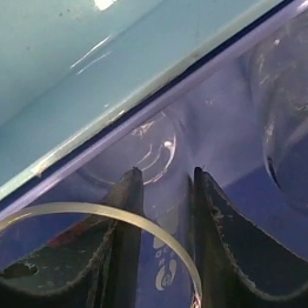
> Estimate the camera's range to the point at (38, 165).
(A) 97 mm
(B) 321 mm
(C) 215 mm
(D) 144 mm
A
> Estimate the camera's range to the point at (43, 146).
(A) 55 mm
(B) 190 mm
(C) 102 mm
C
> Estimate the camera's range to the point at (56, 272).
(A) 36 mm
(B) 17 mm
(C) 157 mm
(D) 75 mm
D
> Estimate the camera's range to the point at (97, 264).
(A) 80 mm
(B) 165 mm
A
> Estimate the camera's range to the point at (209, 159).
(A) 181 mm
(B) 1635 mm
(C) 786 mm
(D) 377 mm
A
